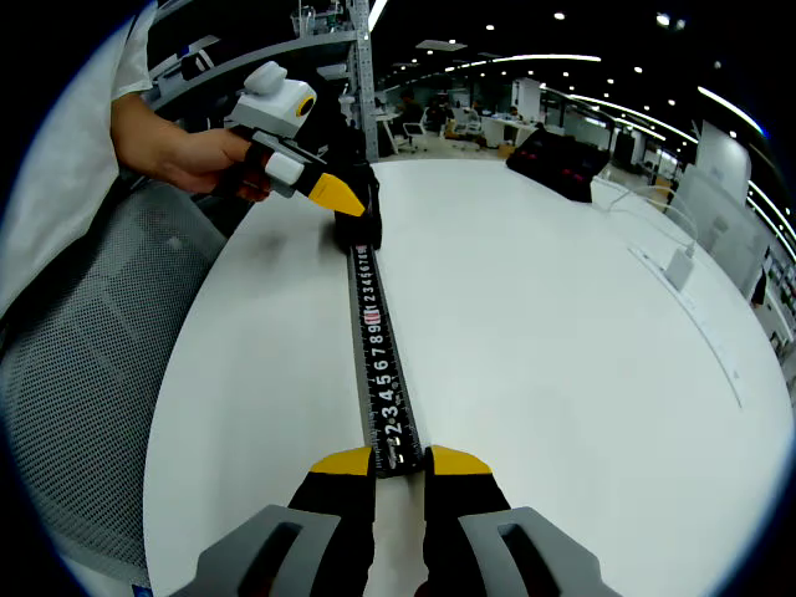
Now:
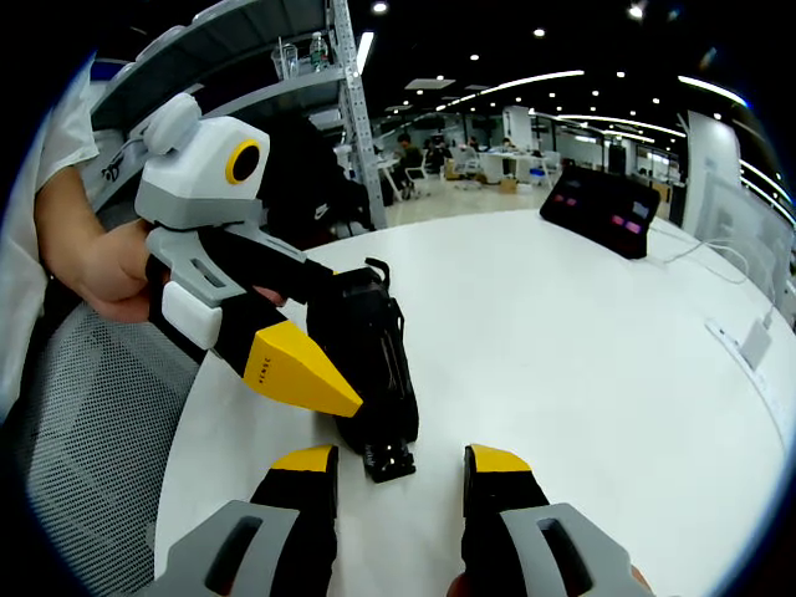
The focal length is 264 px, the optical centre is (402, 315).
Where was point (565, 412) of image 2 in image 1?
[478, 253]
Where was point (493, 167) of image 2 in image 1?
[494, 132]
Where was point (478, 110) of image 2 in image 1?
[488, 76]
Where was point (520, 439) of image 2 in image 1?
[445, 259]
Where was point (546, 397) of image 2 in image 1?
[467, 246]
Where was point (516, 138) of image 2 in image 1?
[523, 109]
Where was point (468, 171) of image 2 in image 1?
[468, 132]
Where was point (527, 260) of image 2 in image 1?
[482, 188]
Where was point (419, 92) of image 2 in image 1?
[429, 52]
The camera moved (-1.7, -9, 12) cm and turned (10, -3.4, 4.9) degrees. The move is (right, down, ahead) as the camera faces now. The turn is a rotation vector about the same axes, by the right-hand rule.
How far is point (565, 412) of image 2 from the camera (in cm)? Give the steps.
Match in image 1: (478, 253)
Lens distortion: too large to triangulate
Depth by eye ≈ 14.2 cm
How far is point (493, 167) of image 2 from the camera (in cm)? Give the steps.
Match in image 1: (494, 132)
Lens distortion: too large to triangulate
Depth by eye ≈ 392.1 cm
